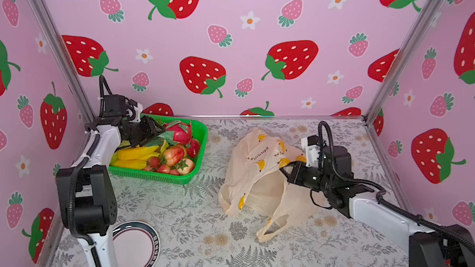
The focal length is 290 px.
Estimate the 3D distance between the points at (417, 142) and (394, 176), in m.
0.184
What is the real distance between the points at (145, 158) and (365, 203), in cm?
69.1
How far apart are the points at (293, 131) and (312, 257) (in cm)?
50.8
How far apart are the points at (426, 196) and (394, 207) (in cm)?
51.2
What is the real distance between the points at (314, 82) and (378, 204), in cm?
67.4
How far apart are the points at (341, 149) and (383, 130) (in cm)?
62.3
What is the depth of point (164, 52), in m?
1.051
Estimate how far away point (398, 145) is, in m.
1.096
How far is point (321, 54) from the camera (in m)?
1.054
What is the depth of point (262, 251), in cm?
88.3
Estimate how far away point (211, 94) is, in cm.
118.9
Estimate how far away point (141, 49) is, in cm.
103.7
